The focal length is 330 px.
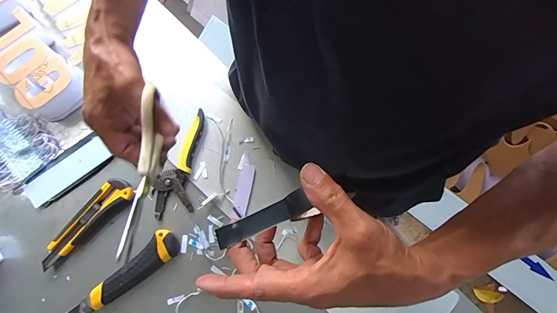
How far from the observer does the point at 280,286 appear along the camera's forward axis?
0.239 meters

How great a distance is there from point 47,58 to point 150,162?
340mm

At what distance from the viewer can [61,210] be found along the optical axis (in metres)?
0.490

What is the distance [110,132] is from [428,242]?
1.027 feet

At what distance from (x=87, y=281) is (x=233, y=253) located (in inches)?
12.56

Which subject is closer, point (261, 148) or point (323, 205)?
point (323, 205)

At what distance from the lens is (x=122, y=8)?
0.342m

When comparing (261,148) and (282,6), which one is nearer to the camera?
(282,6)

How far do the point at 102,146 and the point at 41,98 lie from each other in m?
0.110

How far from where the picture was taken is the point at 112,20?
33.1 cm

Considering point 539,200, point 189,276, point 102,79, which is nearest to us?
point 539,200

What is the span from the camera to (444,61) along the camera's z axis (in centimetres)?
22.6

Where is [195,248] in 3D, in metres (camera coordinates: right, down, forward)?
(-0.121, 0.133, 0.477)

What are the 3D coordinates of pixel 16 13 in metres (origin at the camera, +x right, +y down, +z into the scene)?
(-0.410, -0.224, 0.515)

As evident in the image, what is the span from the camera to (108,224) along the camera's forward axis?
0.490 metres

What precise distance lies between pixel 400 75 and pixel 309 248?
169 millimetres

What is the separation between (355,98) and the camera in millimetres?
278

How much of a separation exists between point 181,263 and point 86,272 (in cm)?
13.6

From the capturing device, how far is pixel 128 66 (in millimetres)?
322

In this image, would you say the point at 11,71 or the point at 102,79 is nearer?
the point at 102,79

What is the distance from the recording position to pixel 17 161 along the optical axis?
49.7 cm

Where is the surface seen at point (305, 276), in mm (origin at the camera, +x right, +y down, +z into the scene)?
(19, 86, 237)

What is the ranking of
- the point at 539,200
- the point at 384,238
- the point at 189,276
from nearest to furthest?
the point at 384,238 < the point at 539,200 < the point at 189,276
